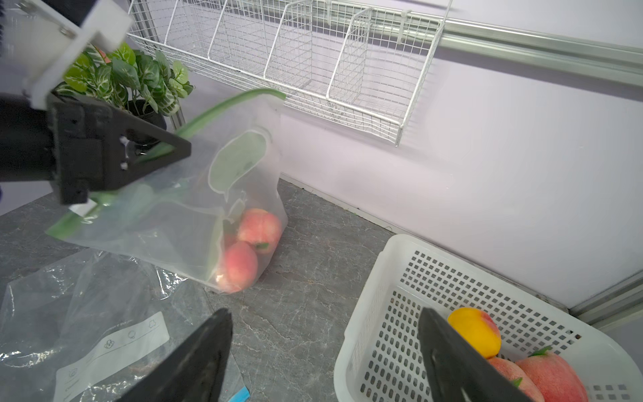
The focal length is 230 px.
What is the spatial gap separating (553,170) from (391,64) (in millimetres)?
302

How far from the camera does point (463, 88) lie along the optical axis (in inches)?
14.30

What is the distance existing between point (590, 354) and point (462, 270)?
18.2 cm

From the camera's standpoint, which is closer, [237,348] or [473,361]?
[473,361]

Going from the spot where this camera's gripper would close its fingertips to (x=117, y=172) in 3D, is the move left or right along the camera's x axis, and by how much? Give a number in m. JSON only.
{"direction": "left", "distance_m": 0.156}

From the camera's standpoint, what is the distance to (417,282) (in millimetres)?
423

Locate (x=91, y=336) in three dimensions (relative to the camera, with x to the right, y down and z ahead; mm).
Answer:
(-355, 202, 346)

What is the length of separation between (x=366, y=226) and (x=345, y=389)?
0.344 meters

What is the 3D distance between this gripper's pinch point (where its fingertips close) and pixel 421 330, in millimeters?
41

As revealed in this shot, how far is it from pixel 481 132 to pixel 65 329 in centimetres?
73.0

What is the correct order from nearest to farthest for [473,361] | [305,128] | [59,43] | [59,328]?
[473,361]
[59,43]
[59,328]
[305,128]

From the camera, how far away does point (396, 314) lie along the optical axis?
0.410 m

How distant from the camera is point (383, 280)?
0.376 m

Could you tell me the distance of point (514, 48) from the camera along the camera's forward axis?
294 mm

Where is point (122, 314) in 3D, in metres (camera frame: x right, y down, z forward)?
(-0.332, 0.182, 0.371)

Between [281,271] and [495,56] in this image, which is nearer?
[495,56]

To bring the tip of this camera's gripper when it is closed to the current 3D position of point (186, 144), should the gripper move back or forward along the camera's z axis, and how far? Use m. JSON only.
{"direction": "forward", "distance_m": 0.129}

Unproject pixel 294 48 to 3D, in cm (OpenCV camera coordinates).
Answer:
(-5.7, -27.5, 45.1)

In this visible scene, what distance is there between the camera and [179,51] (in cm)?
39.0

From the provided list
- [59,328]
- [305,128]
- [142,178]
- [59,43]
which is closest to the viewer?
[59,43]

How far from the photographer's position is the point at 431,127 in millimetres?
415

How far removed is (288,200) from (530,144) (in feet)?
1.602

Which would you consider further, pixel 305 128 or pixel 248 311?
pixel 305 128

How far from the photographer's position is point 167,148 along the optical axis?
0.209m

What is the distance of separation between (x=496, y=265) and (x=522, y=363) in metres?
0.190

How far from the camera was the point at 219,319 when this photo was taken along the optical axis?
0.283 ft

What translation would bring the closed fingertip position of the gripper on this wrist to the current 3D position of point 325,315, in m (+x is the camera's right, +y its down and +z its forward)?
(0.004, 0.149, 0.307)
